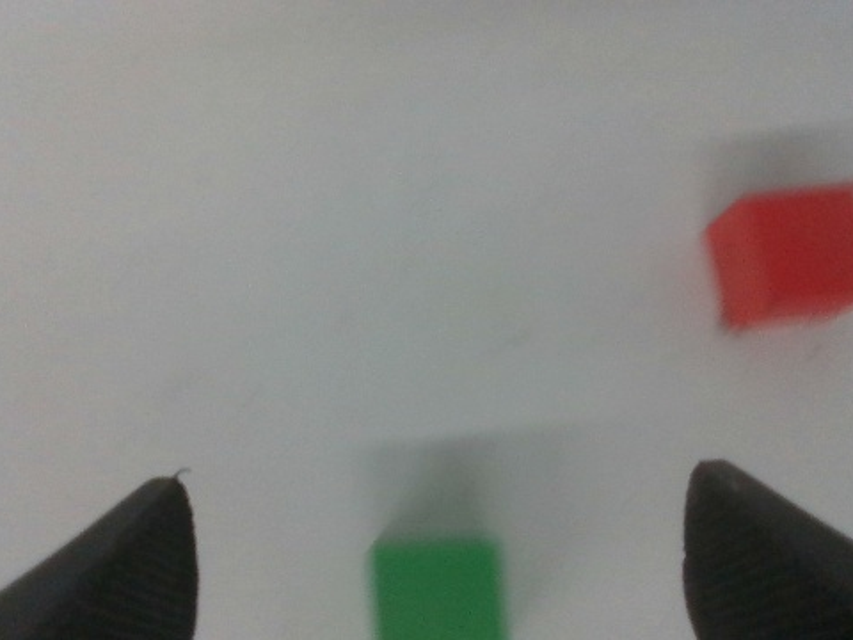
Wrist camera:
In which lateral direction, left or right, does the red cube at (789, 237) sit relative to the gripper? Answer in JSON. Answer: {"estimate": "right"}
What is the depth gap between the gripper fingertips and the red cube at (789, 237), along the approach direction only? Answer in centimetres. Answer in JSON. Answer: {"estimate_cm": 21.1}
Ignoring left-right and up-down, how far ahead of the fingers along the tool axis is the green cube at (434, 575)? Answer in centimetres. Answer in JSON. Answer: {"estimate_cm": 14.7}
